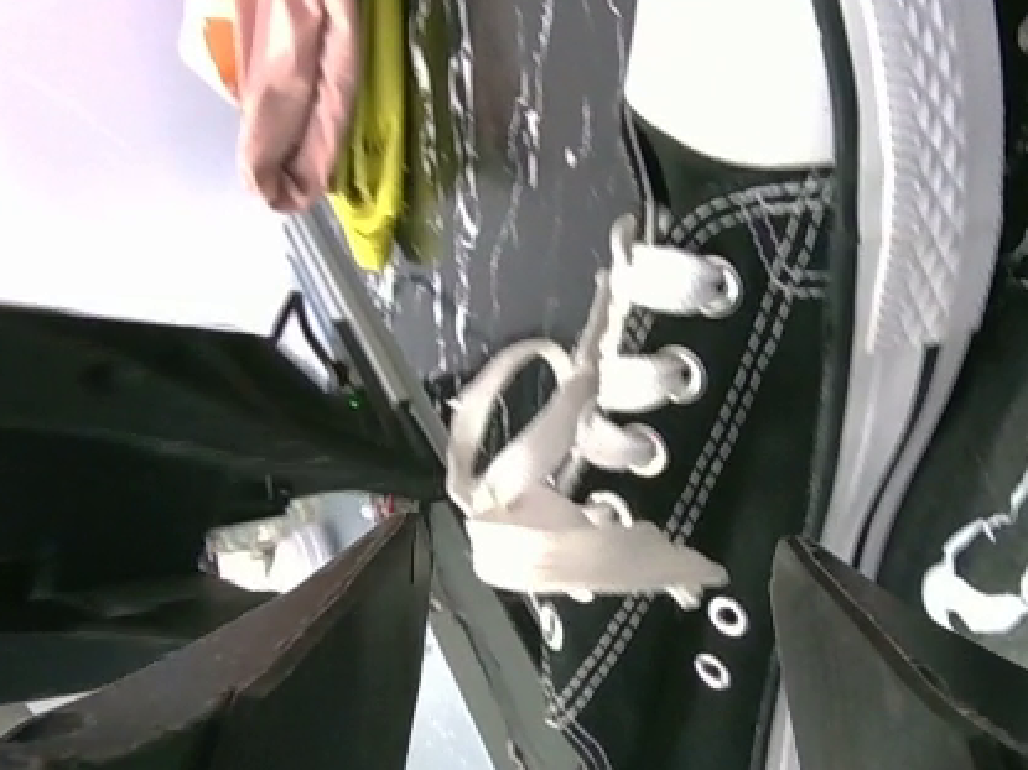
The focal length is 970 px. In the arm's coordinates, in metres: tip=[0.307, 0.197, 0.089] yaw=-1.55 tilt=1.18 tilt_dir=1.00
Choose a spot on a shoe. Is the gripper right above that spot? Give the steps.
Shoe: pixel (759, 370)
Spot straight below the gripper: (970, 462)
Error right in the picture ≈ -0.011 m
Error up in the picture ≈ 0.021 m
Picture right, in the arm's axes = (cos(yaw), sin(yaw)) = (cos(-1.55), sin(-1.55)) = (0.021, -1.000)
Picture up, in the arm's axes = (-sin(yaw), cos(yaw)) = (1.000, 0.021)
Move = error right * picture right + error up * picture up = -0.011 * (0.021, -1.000) + 0.021 * (1.000, 0.021) = (0.021, 0.011) m
New position = tip + move = (0.307, 0.197) + (0.021, 0.011) = (0.328, 0.208) m
Distance to move = sqrt(0.021^2 + 0.011^2) = 0.024 m
Lined up (within 0.02 m)? 0.024 >= 0.02, so no
